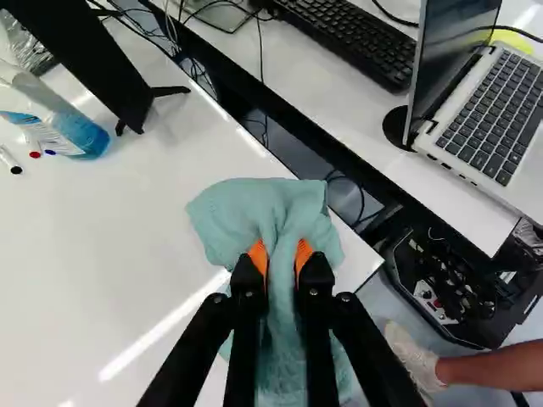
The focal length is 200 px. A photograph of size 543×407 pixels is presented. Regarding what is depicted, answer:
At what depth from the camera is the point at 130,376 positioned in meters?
0.240

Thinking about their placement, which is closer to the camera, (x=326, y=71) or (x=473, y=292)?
(x=326, y=71)

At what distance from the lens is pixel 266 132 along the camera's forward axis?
123.1 cm

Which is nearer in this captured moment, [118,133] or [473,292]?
[118,133]

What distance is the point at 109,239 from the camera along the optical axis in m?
0.303

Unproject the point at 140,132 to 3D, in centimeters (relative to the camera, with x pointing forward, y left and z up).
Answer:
(31.0, 21.4, 12.2)

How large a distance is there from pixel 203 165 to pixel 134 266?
18.0 cm

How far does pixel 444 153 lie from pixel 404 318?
0.894 metres

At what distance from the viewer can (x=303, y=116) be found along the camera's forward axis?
345 millimetres

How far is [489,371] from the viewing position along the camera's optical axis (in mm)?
586

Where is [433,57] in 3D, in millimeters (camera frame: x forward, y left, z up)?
(227, -177, 178)

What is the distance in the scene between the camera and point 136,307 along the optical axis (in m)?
0.267

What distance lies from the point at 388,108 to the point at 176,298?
430 millimetres

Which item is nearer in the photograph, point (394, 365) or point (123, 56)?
point (394, 365)

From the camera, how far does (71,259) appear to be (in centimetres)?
29.7

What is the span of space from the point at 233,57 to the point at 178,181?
11.12 inches

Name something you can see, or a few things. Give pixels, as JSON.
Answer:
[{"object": "towel", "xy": [246, 209]}]

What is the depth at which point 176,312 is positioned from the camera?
26.2cm
